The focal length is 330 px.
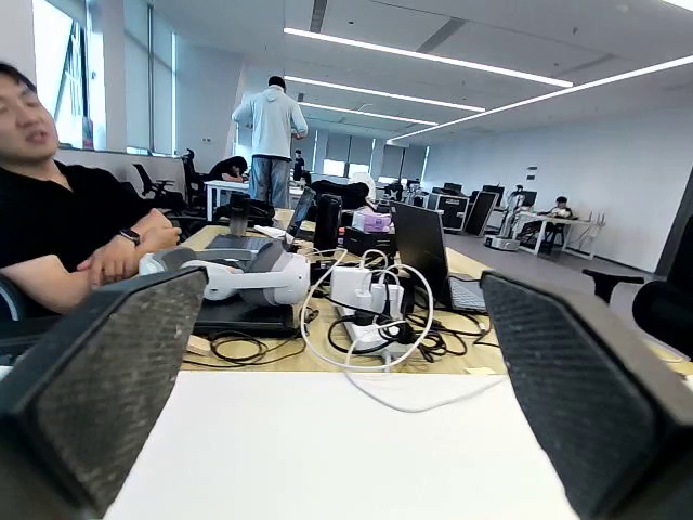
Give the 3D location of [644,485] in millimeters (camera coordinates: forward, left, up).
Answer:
(46, -42, -31)

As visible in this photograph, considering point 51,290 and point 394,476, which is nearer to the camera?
point 394,476

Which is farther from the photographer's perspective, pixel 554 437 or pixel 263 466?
pixel 263 466

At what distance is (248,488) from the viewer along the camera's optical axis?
0.295 meters

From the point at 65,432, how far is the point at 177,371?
3.2 cm

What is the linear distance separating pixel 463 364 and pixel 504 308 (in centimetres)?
54.5

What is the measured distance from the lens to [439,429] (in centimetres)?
40.2

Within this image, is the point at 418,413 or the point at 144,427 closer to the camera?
the point at 144,427

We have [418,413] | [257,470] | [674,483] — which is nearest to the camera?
[674,483]

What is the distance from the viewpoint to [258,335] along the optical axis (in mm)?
562

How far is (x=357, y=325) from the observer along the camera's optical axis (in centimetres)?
60.6

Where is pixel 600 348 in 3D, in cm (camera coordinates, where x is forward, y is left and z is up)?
(5.3, -4.1, -1.3)

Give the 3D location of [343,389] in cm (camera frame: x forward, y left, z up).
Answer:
(45.2, 0.1, -16.8)

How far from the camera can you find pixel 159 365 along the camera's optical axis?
0.072m

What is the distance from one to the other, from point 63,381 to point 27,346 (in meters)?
0.628

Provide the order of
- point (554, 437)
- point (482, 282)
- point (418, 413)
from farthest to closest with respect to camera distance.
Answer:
point (418, 413) > point (482, 282) > point (554, 437)

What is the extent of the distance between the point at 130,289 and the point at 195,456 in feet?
1.073

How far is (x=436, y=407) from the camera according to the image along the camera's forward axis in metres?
0.439

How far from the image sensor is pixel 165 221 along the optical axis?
87.4 centimetres

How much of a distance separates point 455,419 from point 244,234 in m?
1.138

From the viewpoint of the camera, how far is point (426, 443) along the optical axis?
14.81 inches

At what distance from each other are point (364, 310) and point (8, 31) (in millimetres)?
1641

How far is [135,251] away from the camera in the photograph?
77.7cm
